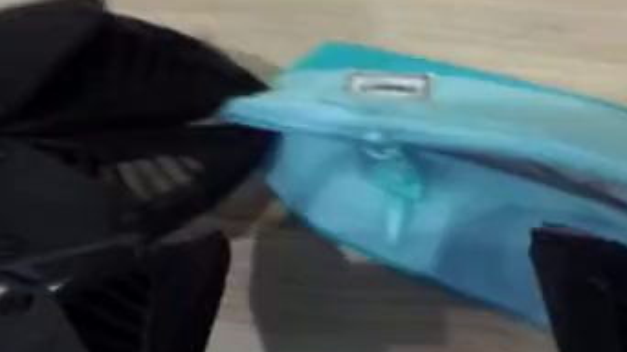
Prompt: How far back from the lens is the spot at (385, 217)?
A: 78 mm
B: 240 mm
C: 113 mm
D: 165 mm
Response: B

Prompt: Estimate the distance that separates the spot at (385, 217) and the spot at (556, 24).
A: 64 mm
B: 114 mm
Response: B

Prompt: How far away from the viewer does the spot at (556, 24) sit?
A: 275 mm
B: 513 mm
Response: A

